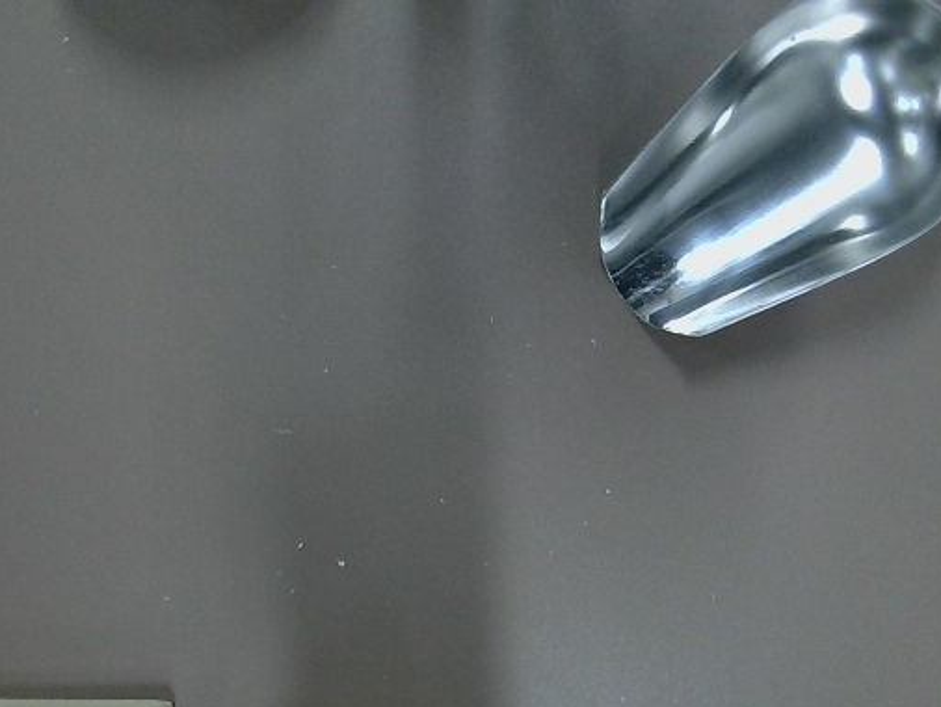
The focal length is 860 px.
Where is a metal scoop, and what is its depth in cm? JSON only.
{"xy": [798, 157], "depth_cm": 32.3}
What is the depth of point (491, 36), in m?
0.364
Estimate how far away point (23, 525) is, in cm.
38.5
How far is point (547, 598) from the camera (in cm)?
36.4
